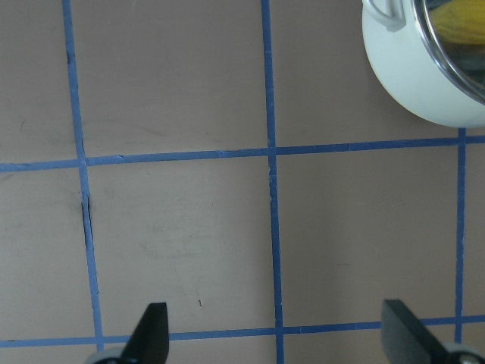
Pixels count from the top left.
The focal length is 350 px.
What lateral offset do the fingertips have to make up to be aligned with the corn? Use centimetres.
right 19.7
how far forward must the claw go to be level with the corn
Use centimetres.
20.0
